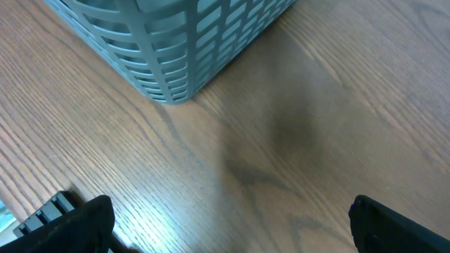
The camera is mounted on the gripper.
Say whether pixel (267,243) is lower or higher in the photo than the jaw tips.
Lower.
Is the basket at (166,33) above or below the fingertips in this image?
Above.
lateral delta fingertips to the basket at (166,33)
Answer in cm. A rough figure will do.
4cm left.
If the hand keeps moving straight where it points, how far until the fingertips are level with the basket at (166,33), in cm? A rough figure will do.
10cm.
